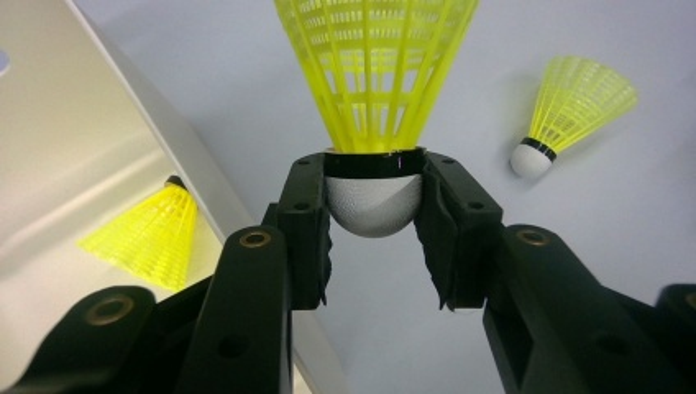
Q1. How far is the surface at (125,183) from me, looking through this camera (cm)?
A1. 24.8 cm

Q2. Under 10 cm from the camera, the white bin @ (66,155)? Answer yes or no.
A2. no

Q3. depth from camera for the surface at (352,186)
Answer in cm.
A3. 10.0 cm

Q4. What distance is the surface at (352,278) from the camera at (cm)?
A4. 25.5 cm

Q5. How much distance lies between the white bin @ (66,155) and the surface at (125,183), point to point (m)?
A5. 0.039 m

